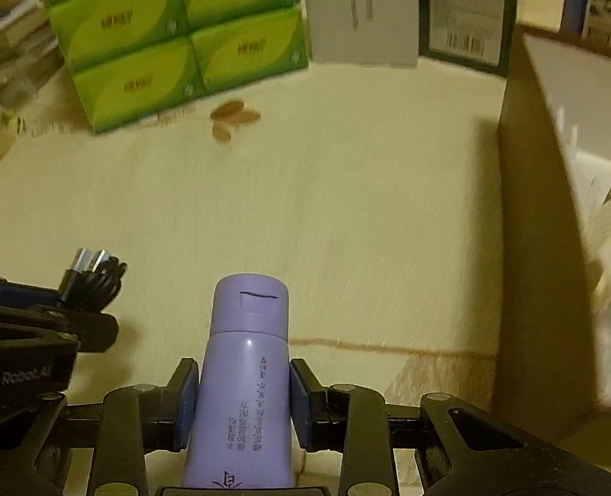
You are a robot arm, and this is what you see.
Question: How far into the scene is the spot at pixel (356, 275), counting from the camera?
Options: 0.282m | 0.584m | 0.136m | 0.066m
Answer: 0.282m

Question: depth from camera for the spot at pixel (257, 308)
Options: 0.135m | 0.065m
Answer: 0.135m

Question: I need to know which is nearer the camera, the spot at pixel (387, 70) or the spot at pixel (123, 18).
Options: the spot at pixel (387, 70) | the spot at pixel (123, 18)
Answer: the spot at pixel (123, 18)

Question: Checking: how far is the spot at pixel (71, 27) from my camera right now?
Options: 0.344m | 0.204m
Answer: 0.344m

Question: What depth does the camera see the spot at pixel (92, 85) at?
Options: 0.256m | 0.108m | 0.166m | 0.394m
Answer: 0.394m

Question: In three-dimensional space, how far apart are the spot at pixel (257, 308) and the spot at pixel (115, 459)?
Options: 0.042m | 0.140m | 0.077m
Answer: 0.077m

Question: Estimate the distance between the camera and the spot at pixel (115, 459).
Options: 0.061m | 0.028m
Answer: 0.061m

